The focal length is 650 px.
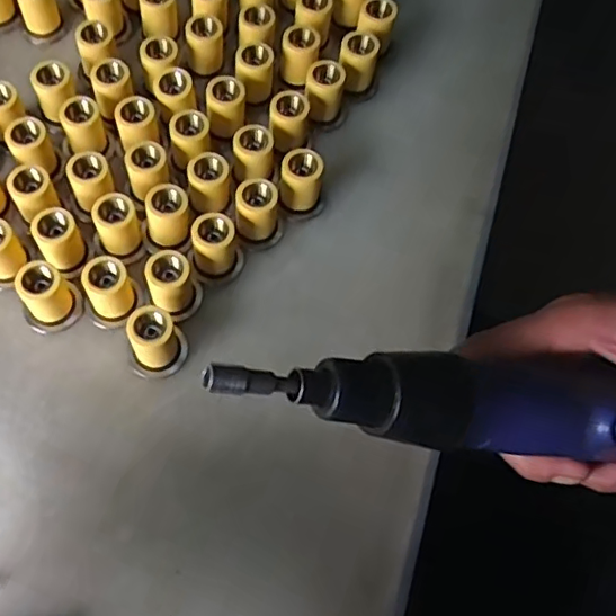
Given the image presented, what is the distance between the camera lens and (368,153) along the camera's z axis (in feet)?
1.290

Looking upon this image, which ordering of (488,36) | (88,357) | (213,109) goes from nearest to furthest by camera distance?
(88,357) → (213,109) → (488,36)

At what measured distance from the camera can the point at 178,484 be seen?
294mm

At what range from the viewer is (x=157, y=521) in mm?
289

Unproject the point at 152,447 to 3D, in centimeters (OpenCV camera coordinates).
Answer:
(-7.5, 6.7, 30.2)

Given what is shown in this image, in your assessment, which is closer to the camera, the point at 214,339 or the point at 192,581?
the point at 192,581

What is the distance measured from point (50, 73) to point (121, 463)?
0.732ft

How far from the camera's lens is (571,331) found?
11.50 inches

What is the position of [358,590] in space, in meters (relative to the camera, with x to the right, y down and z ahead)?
(0.022, 0.127, 0.292)

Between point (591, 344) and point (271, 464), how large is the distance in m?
0.150

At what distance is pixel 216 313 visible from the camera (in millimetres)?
341

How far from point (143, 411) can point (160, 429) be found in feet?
0.045

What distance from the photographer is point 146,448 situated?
302 millimetres

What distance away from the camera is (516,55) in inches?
17.35

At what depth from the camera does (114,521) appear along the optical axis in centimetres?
28.8

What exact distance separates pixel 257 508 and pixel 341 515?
0.127 feet

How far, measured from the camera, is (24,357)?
319mm

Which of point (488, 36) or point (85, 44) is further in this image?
point (488, 36)

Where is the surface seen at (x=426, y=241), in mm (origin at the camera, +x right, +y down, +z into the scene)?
(65, -37, 376)

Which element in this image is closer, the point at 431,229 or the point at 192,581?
the point at 192,581

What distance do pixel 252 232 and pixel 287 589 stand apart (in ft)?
0.591

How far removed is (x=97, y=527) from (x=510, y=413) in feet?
0.613

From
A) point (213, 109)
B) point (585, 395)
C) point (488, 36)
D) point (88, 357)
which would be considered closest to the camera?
point (585, 395)
